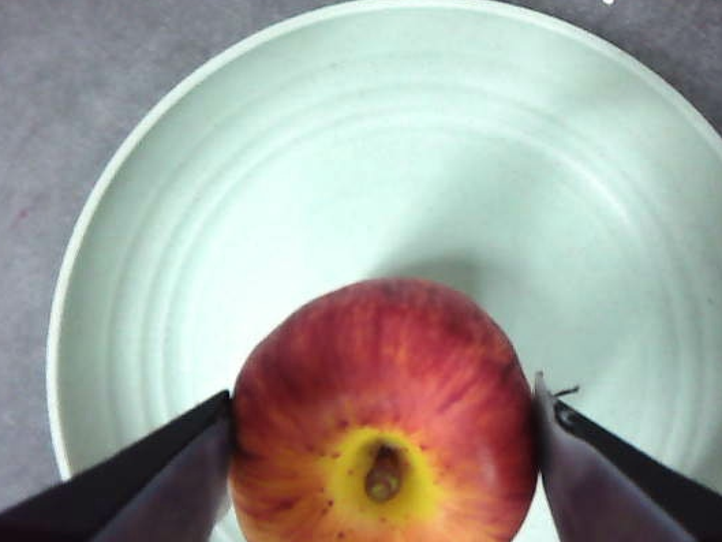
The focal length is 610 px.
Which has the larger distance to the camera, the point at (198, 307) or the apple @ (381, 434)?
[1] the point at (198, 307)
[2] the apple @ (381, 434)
[1]
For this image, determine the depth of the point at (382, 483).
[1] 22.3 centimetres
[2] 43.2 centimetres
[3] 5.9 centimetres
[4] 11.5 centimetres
[4]
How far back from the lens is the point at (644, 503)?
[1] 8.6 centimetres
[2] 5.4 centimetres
[1]
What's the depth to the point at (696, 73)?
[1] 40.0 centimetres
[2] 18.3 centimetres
[2]
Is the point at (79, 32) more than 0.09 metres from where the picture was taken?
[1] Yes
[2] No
[1]
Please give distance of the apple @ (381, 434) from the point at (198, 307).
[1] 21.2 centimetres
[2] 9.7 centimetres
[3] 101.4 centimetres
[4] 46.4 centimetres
[2]
